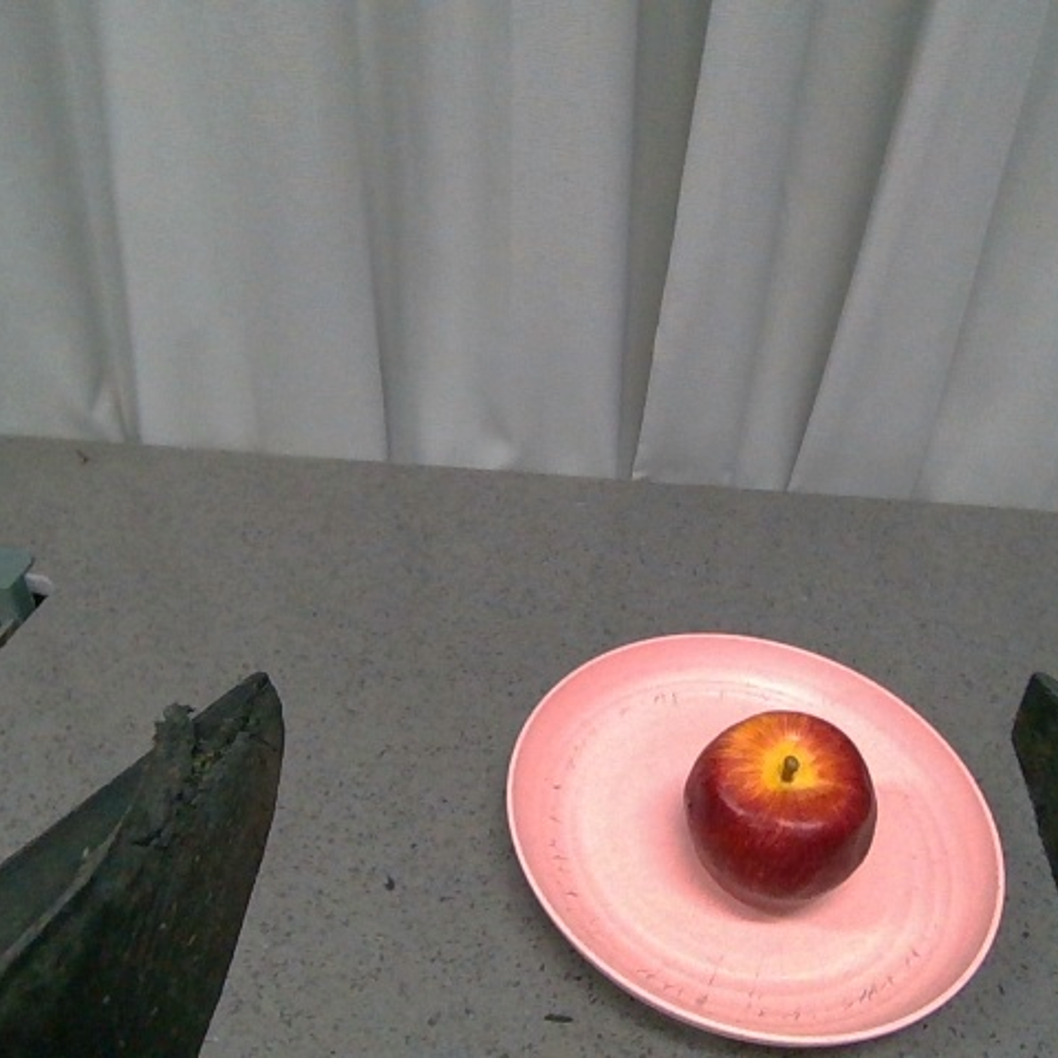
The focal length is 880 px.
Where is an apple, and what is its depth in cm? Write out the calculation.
Position in the image: (783, 805)
Opposite edges: (738, 724), (822, 892)
Size in pixels = √((822 - 738)² + (892 - 724)²) = 188 px
Actual size ≈ 7.4 cm
Depth = focal length × actual size / size in pixels = 880 × 7.4 / 188 = 34.6 cm
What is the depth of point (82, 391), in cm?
71.9
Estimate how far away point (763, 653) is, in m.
0.503
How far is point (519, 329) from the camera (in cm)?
65.8
